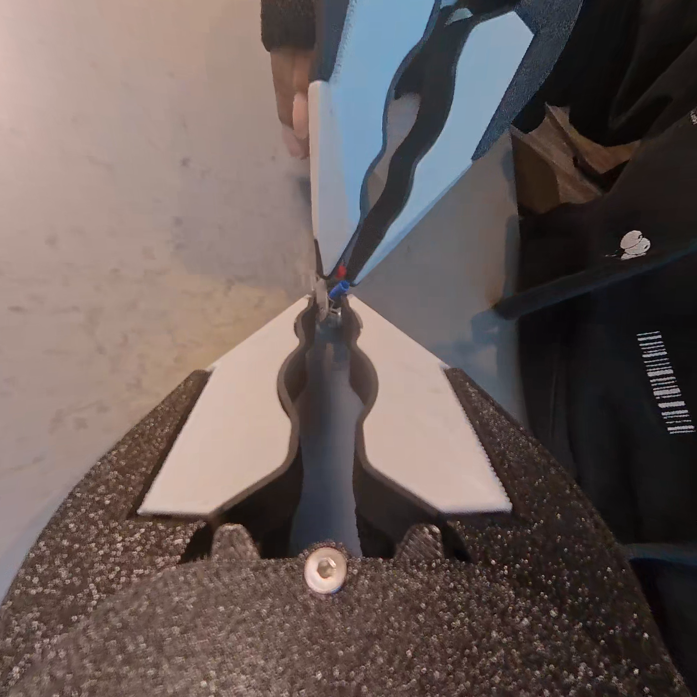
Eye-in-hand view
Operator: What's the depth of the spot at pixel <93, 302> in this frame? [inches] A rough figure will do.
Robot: approx. 5 inches
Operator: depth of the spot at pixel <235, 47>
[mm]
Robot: approx. 172 millimeters
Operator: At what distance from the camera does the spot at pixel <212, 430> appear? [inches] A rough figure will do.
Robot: approx. 3 inches
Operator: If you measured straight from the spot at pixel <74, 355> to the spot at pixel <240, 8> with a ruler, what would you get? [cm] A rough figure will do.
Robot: approx. 19 centimeters
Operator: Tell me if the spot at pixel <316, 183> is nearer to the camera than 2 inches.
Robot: no
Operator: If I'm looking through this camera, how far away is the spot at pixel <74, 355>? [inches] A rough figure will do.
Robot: approx. 4 inches
